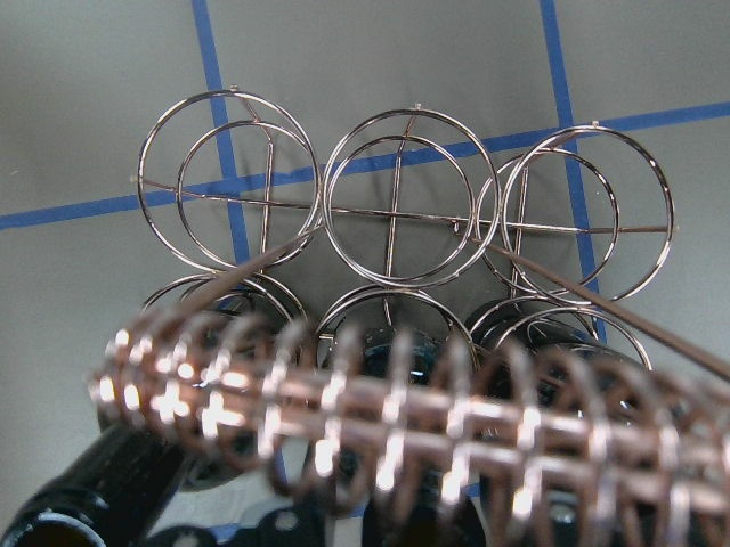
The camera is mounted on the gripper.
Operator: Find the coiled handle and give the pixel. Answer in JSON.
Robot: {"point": [376, 410]}
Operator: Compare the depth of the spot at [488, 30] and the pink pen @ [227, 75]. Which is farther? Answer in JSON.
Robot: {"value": null}
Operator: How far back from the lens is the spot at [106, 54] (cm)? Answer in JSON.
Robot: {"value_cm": 35.4}
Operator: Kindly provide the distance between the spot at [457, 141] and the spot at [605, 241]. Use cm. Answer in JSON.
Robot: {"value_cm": 12.4}
